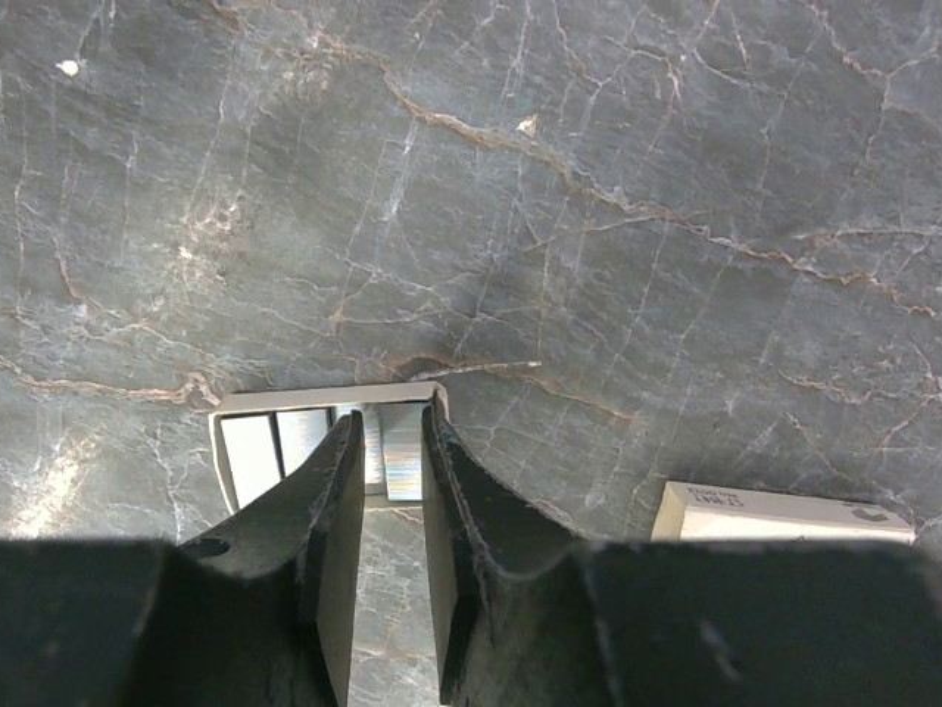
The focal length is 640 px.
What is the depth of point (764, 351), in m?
0.153
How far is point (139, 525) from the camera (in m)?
0.184
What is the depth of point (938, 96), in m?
0.133
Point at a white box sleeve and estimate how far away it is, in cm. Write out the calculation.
Position in the image: (785, 513)
Edges: (658, 511), (895, 513)
Span in the image = sqrt((895 - 658)^2 + (513 - 511)^2) = 237 px
Real span ≈ 5.6 cm
Depth = focal length * real span / span in the image = 640 * 5.6 / 237 = 15.1 cm
